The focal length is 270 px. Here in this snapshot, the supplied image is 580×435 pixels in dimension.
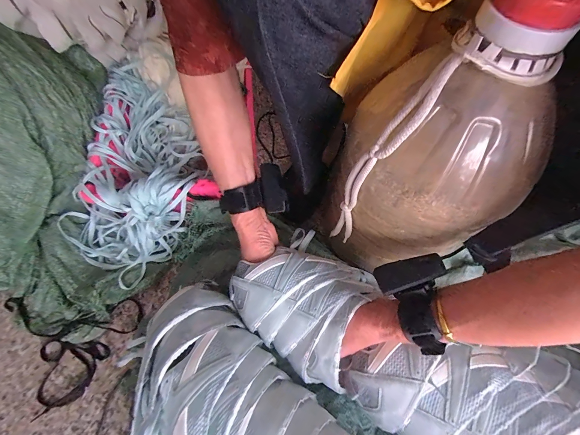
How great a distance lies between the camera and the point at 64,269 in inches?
18.68

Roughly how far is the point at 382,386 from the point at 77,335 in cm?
46.9

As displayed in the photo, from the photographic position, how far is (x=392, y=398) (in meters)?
0.308

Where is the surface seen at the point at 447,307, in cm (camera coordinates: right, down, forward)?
(15.2, 8.8, 26.2)

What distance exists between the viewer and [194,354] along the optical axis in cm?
32.1

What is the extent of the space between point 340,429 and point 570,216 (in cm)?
32.5

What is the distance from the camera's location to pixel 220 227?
50.2 centimetres

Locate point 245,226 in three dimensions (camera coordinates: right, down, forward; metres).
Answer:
(-0.062, 0.012, 0.378)

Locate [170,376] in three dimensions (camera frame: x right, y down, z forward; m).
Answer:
(-0.140, 0.186, 0.316)

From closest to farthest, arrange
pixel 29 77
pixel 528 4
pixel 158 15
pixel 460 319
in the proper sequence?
pixel 528 4 < pixel 460 319 < pixel 29 77 < pixel 158 15

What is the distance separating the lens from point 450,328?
0.250 metres

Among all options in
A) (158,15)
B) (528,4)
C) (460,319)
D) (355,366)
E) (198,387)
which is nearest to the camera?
(528,4)

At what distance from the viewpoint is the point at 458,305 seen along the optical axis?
0.838 feet

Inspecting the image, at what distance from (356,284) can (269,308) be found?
11.7 cm

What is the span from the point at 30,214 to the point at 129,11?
41.8 cm

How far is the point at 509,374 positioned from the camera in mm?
303

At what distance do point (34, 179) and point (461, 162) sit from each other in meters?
0.638

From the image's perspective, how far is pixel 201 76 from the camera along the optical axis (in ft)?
1.040

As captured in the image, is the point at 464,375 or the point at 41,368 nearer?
the point at 464,375

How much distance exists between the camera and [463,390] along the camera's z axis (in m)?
0.297

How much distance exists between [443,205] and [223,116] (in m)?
0.270

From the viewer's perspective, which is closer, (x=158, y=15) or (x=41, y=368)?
(x=41, y=368)

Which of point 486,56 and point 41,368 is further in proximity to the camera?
point 41,368
